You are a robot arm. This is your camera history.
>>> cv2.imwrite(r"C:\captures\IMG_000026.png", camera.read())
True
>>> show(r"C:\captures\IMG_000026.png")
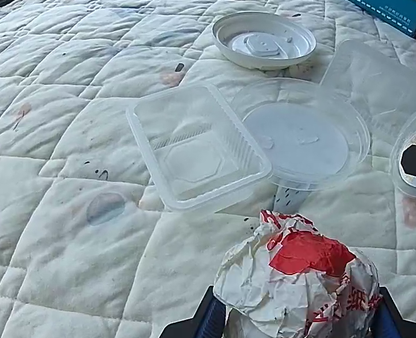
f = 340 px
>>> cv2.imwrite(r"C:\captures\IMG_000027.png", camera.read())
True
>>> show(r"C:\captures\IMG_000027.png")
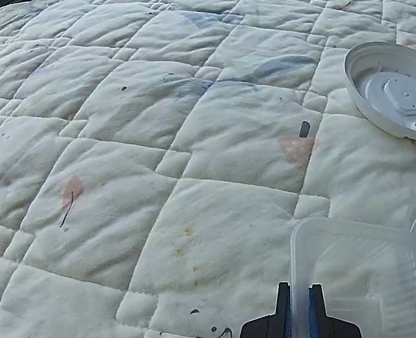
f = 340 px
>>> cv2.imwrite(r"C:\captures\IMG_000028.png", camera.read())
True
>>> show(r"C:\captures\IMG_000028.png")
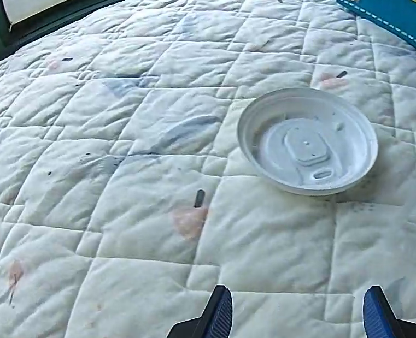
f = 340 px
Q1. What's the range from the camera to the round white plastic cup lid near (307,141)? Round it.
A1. Approximately 23 cm.

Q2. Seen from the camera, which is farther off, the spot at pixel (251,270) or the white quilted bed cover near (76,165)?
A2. The white quilted bed cover near (76,165).

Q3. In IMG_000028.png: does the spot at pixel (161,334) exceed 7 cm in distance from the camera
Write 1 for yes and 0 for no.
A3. 1

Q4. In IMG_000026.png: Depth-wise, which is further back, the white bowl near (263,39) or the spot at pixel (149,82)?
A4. The white bowl near (263,39).

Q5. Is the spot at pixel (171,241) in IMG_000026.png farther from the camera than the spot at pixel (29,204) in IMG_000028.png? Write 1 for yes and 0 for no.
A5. 0

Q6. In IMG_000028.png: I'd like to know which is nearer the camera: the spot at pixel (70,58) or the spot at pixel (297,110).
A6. The spot at pixel (297,110).

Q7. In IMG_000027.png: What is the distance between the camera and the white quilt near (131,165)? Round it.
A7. Approximately 18 cm.

